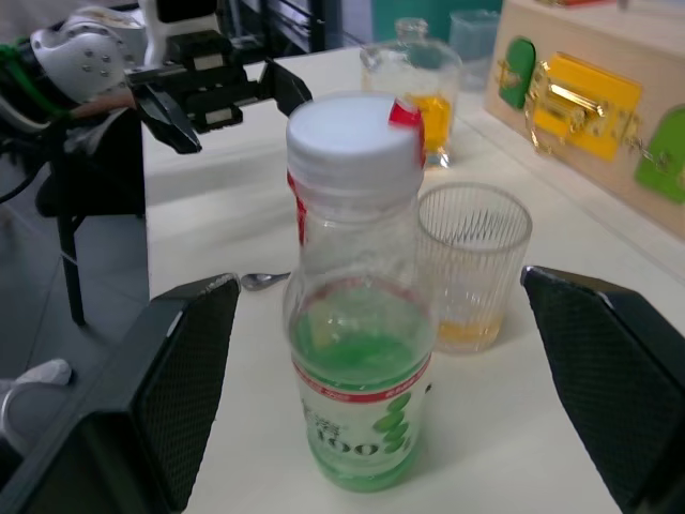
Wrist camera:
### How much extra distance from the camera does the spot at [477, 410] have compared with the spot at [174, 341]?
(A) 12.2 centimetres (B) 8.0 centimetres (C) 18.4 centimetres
C

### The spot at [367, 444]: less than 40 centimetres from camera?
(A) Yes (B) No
A

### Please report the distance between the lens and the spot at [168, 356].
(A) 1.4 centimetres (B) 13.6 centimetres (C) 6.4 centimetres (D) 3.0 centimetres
C

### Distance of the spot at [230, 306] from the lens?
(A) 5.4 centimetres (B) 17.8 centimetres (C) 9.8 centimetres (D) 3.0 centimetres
C

